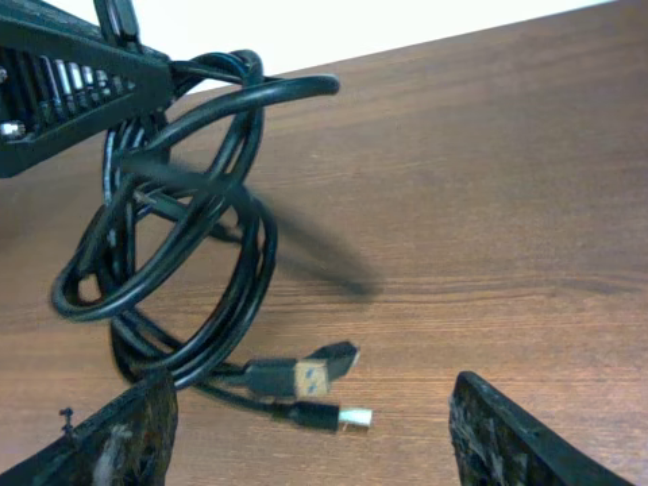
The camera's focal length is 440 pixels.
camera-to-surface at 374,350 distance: 40.3cm
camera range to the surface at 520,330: 37.7cm
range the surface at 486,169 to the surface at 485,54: 20.6cm
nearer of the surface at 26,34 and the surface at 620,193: the surface at 26,34
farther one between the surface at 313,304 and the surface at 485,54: the surface at 485,54
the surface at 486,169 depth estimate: 48.1cm
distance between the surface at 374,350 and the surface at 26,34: 34.0cm
